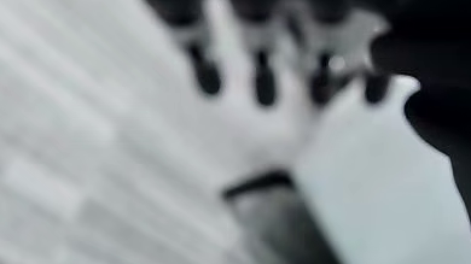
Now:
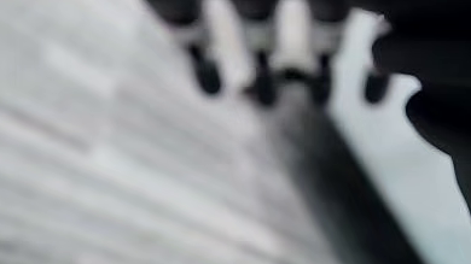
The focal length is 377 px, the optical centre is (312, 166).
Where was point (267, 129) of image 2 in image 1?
[246, 235]
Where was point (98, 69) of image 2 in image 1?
[63, 183]
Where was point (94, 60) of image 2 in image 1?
[60, 174]
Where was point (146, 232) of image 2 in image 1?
out of view
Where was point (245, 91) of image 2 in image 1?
[227, 196]
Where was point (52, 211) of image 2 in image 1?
out of view
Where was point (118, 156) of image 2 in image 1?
out of view
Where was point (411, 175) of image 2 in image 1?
out of view
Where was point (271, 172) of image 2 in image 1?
out of view
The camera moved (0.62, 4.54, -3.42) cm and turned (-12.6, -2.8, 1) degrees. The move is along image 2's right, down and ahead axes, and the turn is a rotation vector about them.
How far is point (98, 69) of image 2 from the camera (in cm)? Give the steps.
Match in image 1: (63, 183)
Lens distortion: small
With the camera's turn undone = (63, 183) rotated by (12.6, 2.8, -1) degrees = (85, 104)
Parallax in y = 104 - 69 = 35 px
Pixels from centre = 104 - 166 = -62 px
Depth = (focal length * move down - pixels from centre * move ahead) / parallax = (377 * 4.54 - (-62) * (-3.42)) / 35 = (1711.58 - 212.04) / 35 = 1499.54 / 35 = 42.8 cm
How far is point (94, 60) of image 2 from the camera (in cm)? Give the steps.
Match in image 1: (60, 174)
Lens distortion: small
With the camera's turn undone = (60, 174) rotated by (12.6, 2.8, -1) degrees = (81, 95)
Parallax in y = 95 - 60 = 35 px
Pixels from centre = 95 - 166 = -71 px
Depth = (focal length * move down - pixels from centre * move ahead) / parallax = (377 * 4.54 - (-71) * (-3.42)) / 35 = (1711.58 - 242.82) / 35 = 1468.76 / 35 = 42.0 cm
